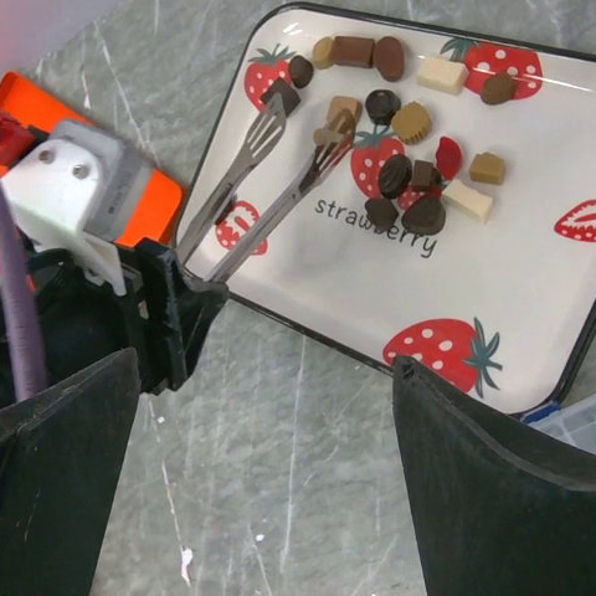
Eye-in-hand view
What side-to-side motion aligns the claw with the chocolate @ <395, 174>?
Close to 9.5cm to the right.
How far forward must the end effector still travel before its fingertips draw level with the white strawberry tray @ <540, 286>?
17.5cm in the pointing direction.
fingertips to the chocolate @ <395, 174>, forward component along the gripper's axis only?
It's 26.8cm.
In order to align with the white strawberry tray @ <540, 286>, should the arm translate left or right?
The answer is right.
